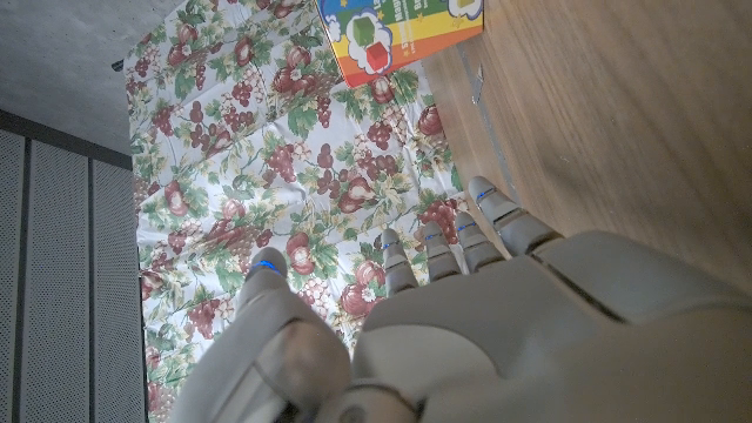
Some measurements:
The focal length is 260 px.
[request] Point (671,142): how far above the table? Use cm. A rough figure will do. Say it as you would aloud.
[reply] zero centimetres
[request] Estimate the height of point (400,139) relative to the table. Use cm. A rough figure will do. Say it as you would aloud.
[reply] nine centimetres
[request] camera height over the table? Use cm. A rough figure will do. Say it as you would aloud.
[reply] nine centimetres
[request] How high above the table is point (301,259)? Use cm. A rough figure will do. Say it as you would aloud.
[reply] thirty-six centimetres
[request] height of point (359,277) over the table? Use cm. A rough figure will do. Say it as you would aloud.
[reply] twenty-five centimetres
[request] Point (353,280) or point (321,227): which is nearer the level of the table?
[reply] point (353,280)
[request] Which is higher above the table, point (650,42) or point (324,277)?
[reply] point (324,277)
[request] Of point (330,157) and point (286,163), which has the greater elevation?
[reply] point (286,163)
